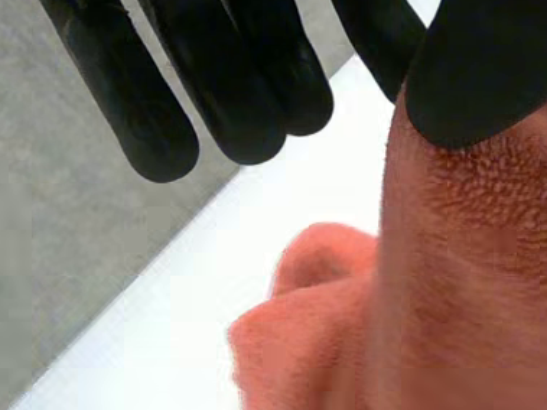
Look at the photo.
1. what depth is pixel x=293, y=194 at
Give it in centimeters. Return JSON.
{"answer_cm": 53.7}
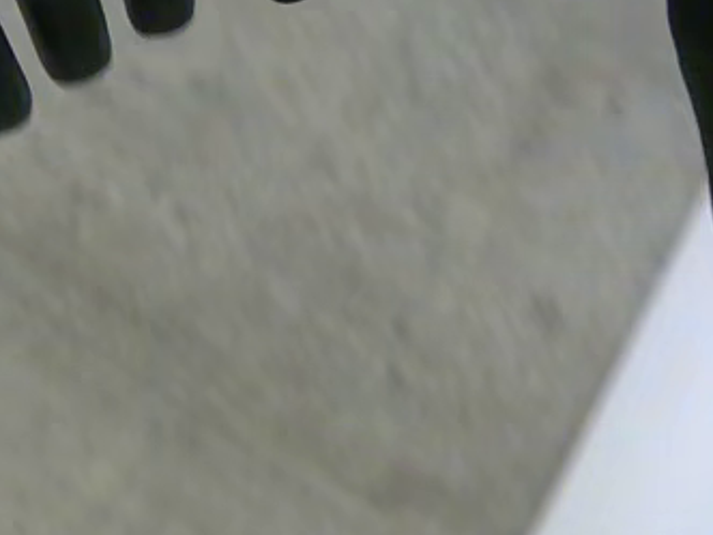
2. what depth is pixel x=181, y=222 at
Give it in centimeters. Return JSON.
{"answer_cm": 63.1}
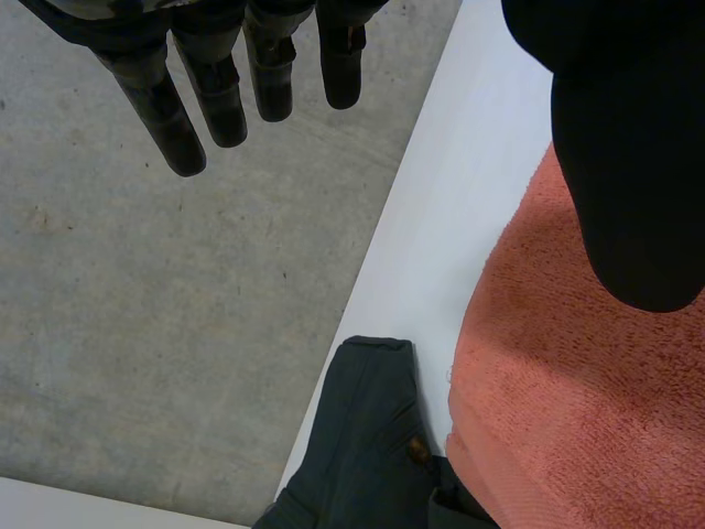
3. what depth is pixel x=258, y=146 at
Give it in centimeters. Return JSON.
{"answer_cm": 58.9}
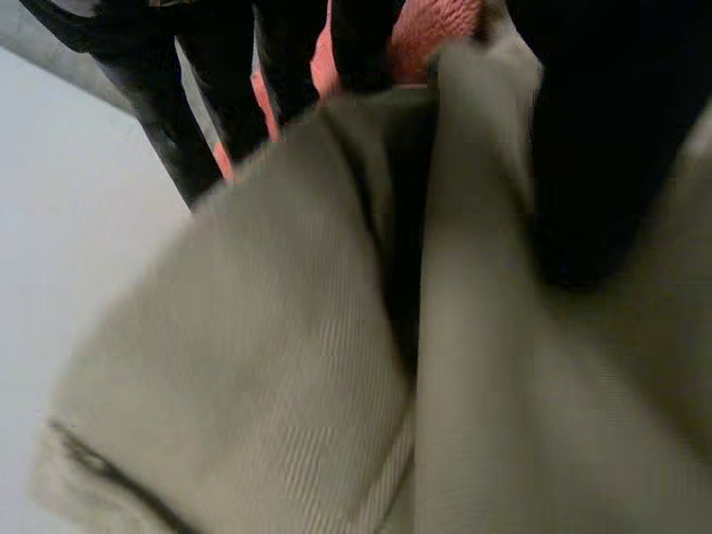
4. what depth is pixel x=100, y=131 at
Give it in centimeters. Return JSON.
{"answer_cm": 48.1}
